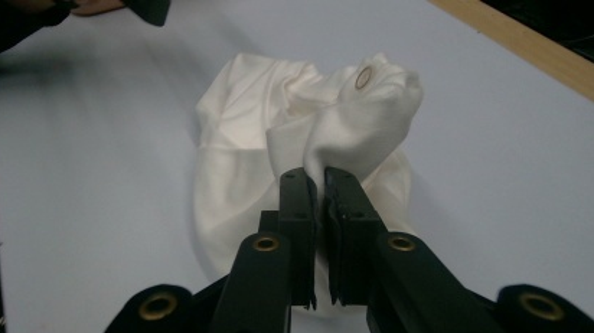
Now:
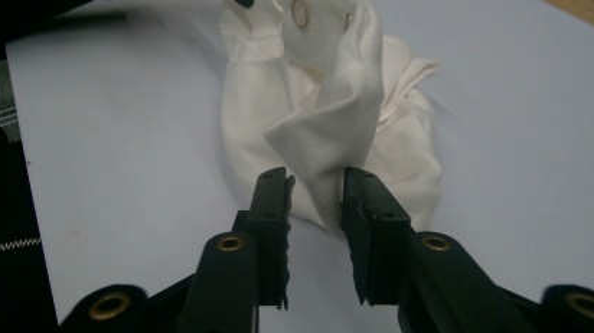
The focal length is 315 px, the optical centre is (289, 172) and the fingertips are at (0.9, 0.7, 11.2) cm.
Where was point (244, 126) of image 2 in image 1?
[215, 215]
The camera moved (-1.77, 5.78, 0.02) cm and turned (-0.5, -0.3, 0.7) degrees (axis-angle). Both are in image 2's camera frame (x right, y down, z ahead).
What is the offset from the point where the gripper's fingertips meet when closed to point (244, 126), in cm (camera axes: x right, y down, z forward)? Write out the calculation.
Same point in image 1: (215, 215)
Lens distortion: small
Corrected for the turn = (215, 215) rotated by (0.5, 0.3, -0.7) degrees = (217, 213)
Parallax in y = 213 - 126 = 87 px
Pixels from centre = 213 - 172 = 41 px
Depth = (focal length × move down - pixels from centre × move ahead) / parallax = (315 × 5.78 - 41 × 0.02) / 87 = (1820.7 - 0.82) / 87 = 1819.88 / 87 = 20.9 cm
Right of the camera = (x - centre x) × depth / focal length = (244 - 289) × 20.9 / 315 = -3.0 cm
Down from the camera = (y - centre y) × depth / focal length = (126 - 172) × 20.9 / 315 = -3.1 cm
From the fingertips = (right, down, depth) - fingertips = (-3.0, -3.1, 20.9) - (0.9, 0.7, 11.2) = (-3.9, -3.8, 9.7) cm
If I closed now, would that point be between the fingertips? no
